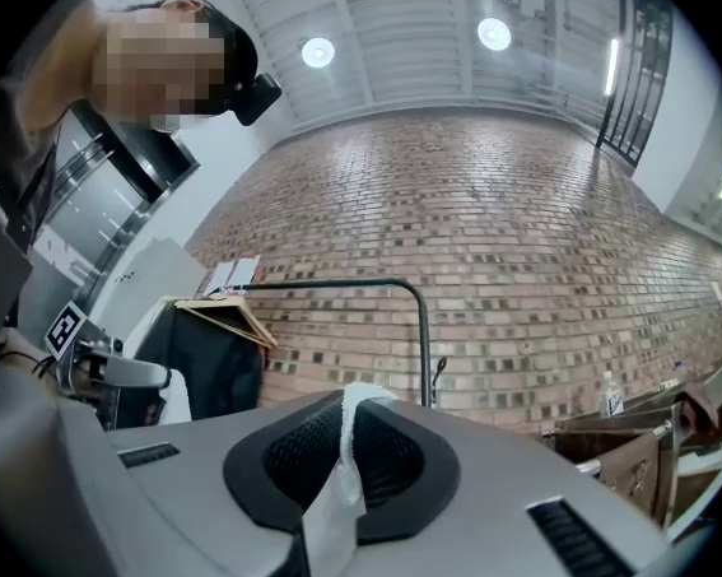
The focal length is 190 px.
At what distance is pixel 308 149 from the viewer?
7.538 ft

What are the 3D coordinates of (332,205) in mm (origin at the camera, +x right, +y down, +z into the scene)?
(-199, -601, 1321)

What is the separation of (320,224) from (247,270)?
57.3 centimetres

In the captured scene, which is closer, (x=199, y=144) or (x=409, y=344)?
(x=409, y=344)

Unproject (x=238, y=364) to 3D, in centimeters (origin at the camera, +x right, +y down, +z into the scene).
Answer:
(-49.6, 31.2, 66.7)

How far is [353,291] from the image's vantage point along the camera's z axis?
89.2 cm

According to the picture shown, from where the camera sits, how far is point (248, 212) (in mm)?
1639

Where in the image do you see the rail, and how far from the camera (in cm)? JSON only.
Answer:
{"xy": [326, 285], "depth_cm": 69.7}

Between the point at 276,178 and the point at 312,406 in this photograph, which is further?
the point at 276,178

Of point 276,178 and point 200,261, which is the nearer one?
point 200,261

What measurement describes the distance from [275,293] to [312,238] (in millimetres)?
415

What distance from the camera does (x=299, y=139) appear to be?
2843mm

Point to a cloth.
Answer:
[335,484]

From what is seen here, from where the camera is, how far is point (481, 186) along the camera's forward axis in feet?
3.676

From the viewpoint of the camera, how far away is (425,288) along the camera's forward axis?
0.819 metres

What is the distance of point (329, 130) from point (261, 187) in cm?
182.6

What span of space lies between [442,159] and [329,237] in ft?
3.978

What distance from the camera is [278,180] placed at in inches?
74.60

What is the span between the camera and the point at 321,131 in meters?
2.780
